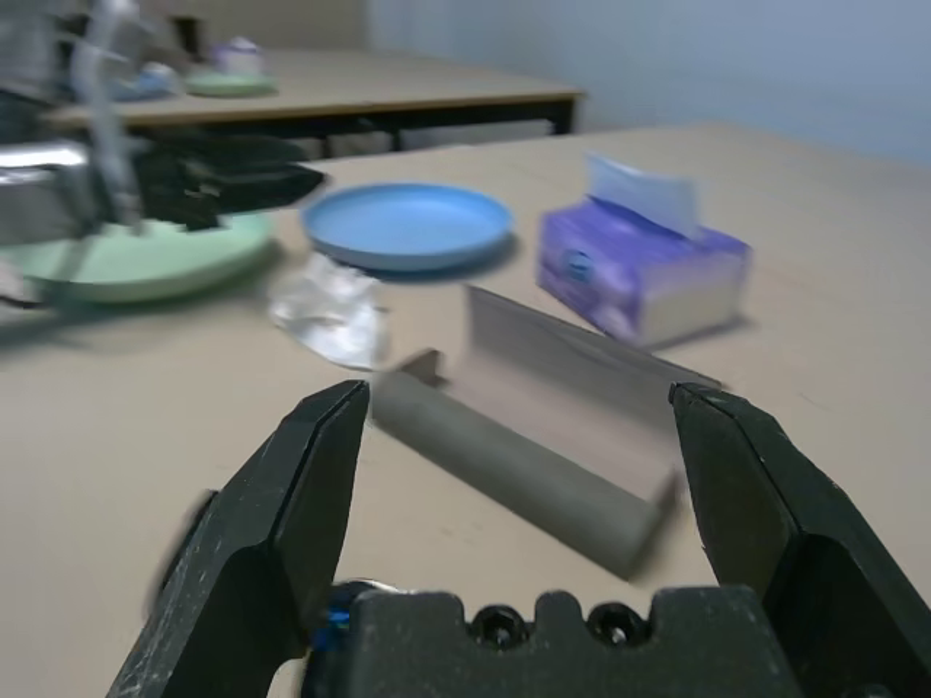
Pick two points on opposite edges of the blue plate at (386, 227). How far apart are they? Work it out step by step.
Physical size ≈ 17.9 cm
Edge pixels: (306, 227), (509, 227)
Apparent size = 509 - 306 = 203 px
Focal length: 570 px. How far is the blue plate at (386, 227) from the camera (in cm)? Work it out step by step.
Distance = focal length * physical size / apparent size = 570 * 17.9 / 203 = 50.3 cm
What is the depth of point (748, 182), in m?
0.76
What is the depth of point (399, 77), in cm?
153.6
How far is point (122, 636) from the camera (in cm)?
19.4
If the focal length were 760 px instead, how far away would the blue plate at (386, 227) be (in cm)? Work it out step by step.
Distance = focal length * physical size / apparent size = 760 * 17.9 / 203 = 67.0 cm
